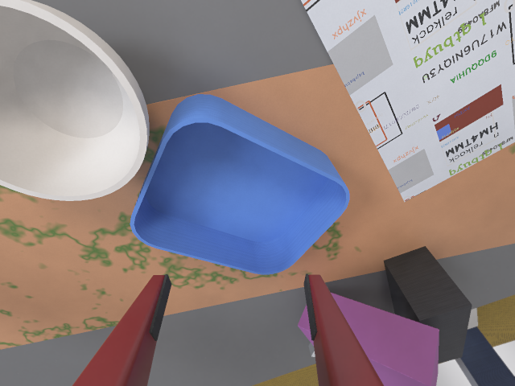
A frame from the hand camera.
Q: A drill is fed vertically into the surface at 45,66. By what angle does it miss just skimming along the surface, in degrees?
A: 90 degrees
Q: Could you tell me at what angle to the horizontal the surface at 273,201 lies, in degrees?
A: 0 degrees
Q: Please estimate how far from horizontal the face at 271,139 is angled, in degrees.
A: 90 degrees
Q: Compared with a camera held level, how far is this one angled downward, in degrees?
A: 51 degrees
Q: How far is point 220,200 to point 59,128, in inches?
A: 4.0 inches
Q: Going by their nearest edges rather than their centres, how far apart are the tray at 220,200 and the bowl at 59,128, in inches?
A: 0.2 inches
